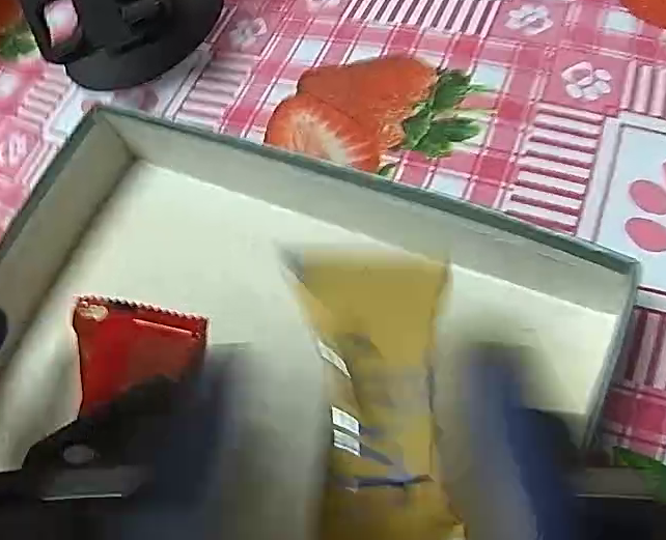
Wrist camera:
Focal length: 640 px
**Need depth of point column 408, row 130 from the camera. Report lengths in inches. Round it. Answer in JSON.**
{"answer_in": 8}

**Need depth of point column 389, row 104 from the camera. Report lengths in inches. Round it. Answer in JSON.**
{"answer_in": 8}

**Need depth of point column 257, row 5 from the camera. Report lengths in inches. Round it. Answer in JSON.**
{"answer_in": 10}

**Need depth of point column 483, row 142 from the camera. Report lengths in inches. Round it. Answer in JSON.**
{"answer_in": 8}

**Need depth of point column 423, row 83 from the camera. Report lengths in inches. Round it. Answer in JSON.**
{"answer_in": 8}

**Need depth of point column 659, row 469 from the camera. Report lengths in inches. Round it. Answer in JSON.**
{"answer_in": 6}

